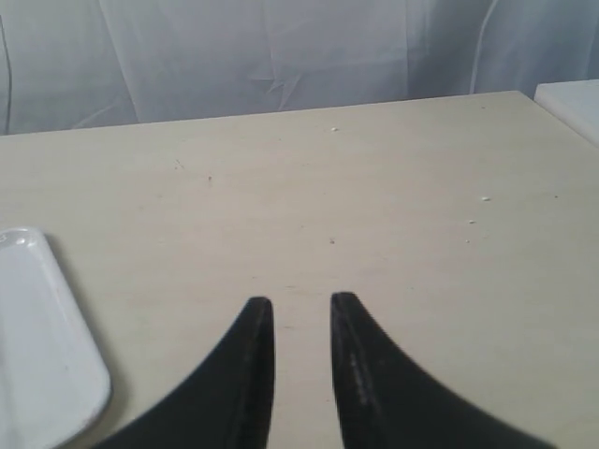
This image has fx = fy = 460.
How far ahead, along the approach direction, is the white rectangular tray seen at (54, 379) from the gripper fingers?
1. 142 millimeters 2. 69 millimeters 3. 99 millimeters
1.
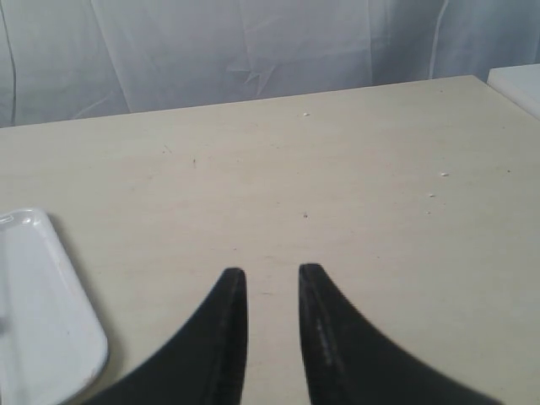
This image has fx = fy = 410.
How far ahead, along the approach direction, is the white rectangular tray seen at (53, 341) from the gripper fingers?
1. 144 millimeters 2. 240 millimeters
1.
